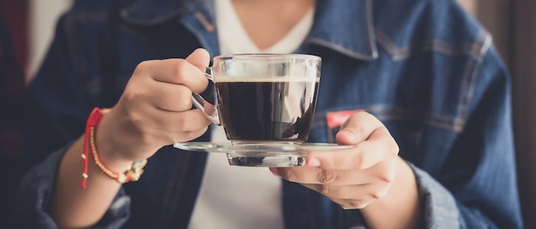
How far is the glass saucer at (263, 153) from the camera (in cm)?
61.1
